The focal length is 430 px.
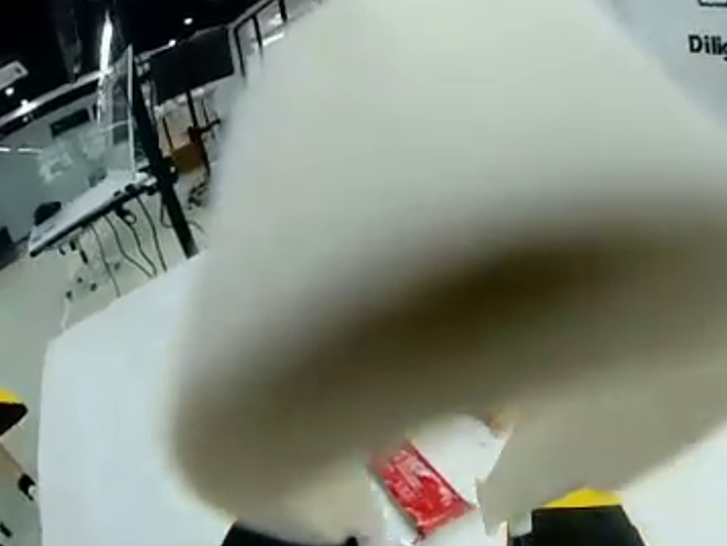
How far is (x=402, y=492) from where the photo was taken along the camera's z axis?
19.8 centimetres

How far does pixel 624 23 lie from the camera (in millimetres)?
1752

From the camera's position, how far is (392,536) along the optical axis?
190mm

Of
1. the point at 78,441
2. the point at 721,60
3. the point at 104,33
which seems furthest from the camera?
the point at 104,33

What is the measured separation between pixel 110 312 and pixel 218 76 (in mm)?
2272

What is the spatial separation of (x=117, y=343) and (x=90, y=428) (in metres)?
0.150

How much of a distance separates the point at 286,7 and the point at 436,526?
598.0 centimetres

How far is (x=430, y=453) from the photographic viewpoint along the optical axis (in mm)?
231

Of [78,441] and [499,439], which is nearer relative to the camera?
[499,439]

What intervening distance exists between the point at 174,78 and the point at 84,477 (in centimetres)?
267.7

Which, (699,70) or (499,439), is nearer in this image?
(499,439)

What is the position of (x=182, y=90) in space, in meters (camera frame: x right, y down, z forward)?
(-1.176, -1.122, 2.365)

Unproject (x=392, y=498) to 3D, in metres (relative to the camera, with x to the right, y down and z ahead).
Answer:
(0.012, 0.121, 0.208)

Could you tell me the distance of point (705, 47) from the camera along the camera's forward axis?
5.053 ft

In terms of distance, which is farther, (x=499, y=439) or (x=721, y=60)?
(x=721, y=60)

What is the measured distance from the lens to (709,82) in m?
1.618

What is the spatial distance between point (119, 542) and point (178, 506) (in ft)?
0.180

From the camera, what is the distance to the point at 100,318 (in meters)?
0.526

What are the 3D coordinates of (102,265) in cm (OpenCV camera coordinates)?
(-239.5, -5.3, 340.4)

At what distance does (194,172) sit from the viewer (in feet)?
14.745

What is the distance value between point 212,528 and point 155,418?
135 mm

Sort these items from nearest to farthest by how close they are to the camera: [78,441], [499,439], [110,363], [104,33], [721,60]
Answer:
[499,439] → [78,441] → [110,363] → [721,60] → [104,33]

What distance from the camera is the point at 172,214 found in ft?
2.922
